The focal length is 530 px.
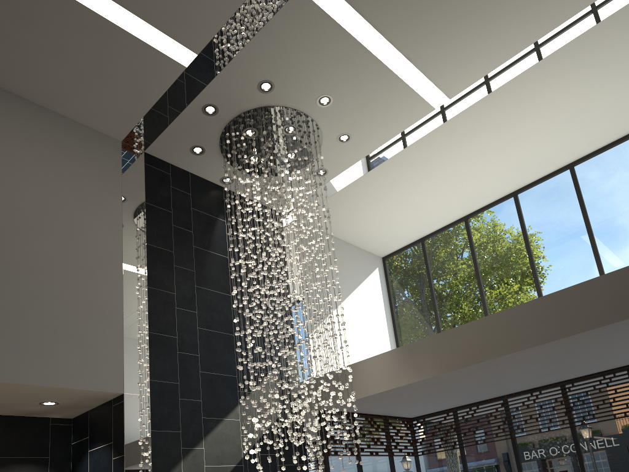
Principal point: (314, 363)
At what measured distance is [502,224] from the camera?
27.9 feet

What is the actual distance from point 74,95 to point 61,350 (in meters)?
2.79

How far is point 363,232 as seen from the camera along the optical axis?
9133 millimetres

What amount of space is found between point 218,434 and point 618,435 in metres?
5.19

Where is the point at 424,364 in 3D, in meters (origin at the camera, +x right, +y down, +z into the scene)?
(1.34, 0.01, 6.47)

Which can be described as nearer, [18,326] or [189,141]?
[18,326]

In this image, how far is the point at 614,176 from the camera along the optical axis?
7.42 m

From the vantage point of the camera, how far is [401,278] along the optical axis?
32.0 ft

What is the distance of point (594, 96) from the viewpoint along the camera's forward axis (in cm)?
655

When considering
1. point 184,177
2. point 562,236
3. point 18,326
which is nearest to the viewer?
point 18,326

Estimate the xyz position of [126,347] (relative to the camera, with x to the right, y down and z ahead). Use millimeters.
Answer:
(-2025, -169, 5696)

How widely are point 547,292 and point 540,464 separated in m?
2.53

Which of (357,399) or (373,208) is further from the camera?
(373,208)

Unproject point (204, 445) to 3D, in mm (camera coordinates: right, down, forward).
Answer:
(-1258, 947, 6076)

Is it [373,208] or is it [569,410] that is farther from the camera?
[373,208]

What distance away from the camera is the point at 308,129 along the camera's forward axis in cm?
655

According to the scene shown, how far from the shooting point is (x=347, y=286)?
9014mm

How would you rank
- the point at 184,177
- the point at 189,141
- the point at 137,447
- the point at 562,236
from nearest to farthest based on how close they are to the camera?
the point at 137,447, the point at 189,141, the point at 184,177, the point at 562,236

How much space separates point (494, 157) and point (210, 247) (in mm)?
4183

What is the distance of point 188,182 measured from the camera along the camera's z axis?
701 centimetres

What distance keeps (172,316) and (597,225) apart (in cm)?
598

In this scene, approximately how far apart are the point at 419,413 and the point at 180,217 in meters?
4.82

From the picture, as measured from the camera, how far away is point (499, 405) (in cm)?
816
